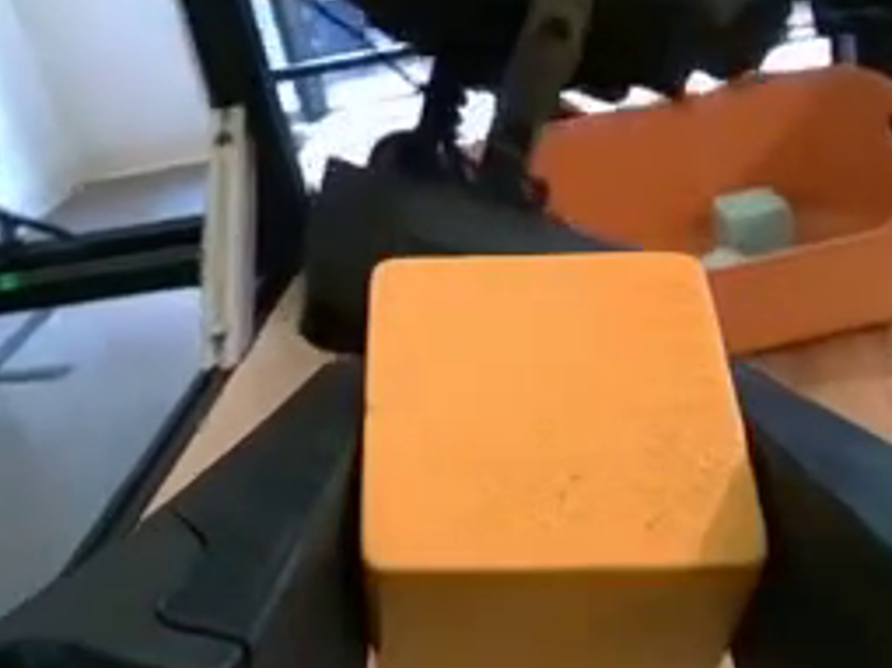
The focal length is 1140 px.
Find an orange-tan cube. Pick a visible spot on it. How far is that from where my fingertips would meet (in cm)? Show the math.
Where the fingertips would meet: pixel (551, 406), depth ≈ 10.9 cm
Orange-tan cube: pixel (554, 487), depth ≈ 8.3 cm
Forward = object depth - fingertip depth = 8.3 - 10.9 = -2.6 cm
Right of the fingertips ≈ -0.2 cm
Down from the fingertips ≈ 0.2 cm
Total distance = √(forward² + right² + down²) = √((-2.6)² + (-0.2)² + 0.2²) = 2.6 cm
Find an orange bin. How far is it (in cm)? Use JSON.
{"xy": [827, 138], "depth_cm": 56.0}
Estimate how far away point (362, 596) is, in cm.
9.0
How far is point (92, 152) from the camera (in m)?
3.276
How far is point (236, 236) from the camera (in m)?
0.630
